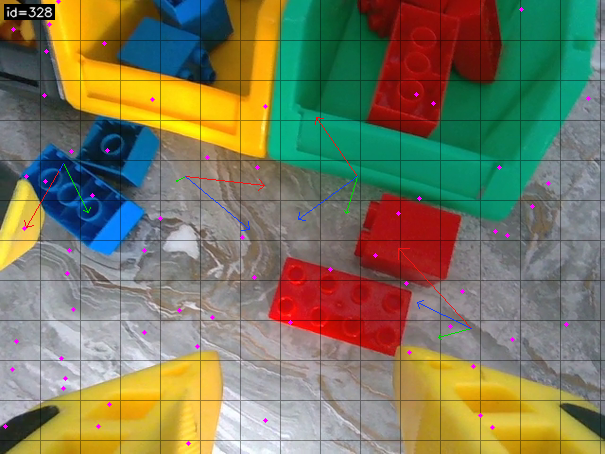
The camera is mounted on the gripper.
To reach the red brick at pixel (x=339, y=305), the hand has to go right.
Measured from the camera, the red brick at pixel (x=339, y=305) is 17.5 cm away.
